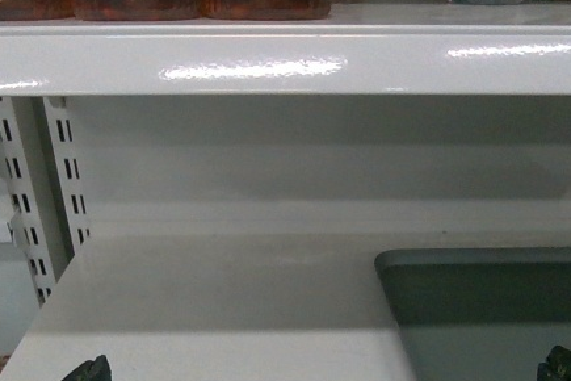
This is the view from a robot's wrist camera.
L/R of the tray w.r.t. gripper:
right
fingertip plane to the tray:
32 cm
